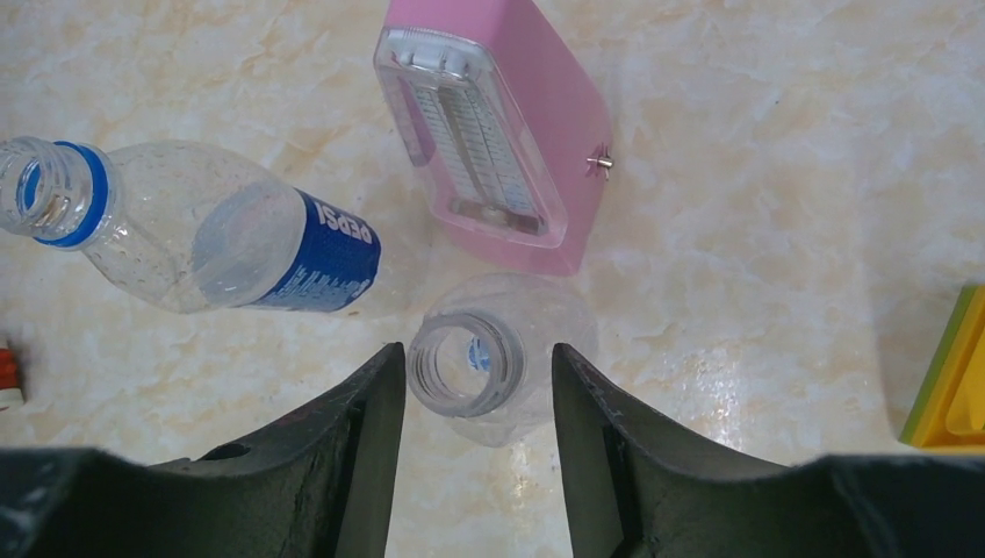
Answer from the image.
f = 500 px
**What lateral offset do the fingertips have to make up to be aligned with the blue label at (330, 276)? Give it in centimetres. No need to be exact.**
left: 8

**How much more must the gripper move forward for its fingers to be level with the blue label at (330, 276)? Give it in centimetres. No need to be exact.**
8

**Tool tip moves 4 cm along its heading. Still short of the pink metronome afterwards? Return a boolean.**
true

